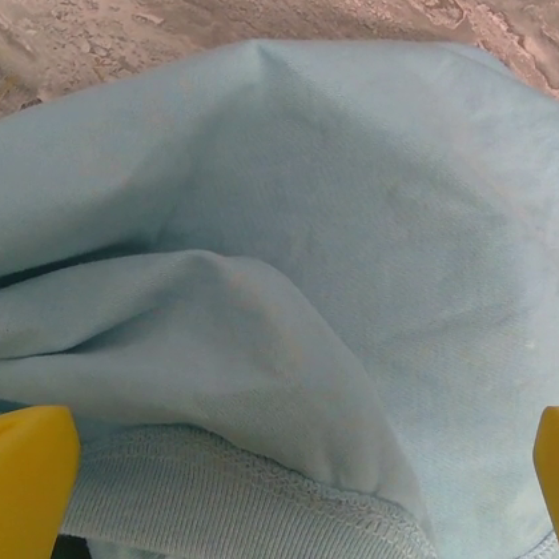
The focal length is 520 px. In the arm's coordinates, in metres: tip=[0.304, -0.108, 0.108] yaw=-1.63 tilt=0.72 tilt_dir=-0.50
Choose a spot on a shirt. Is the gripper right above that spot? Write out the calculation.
Shirt: at (372, 226)
Spot straight below the gripper: (276, 423)
Error right in the image ≈ 0.033 m
Error up in the image ≈ 0.048 m
Image right, in the arm's axes = (cos(yaw), sin(yaw)) = (cos(-1.63), sin(-1.63)) = (-0.059, -0.998)
Image up, in the arm's axes = (-sin(yaw), cos(yaw)) = (0.998, -0.059)
Move = error right * image right + error up * image up = 0.033 * (-0.059, -0.998) + 0.048 * (0.998, -0.059) = (0.046, -0.036) m
New position = tip + move = (0.304, -0.108) + (0.046, -0.036) = (0.350, -0.144) m
Length of the move = sqrt(0.046^2 + (-0.036)^2) = 0.058 m
Lined up (within 0.02 m)? 0.058 >= 0.02, so no
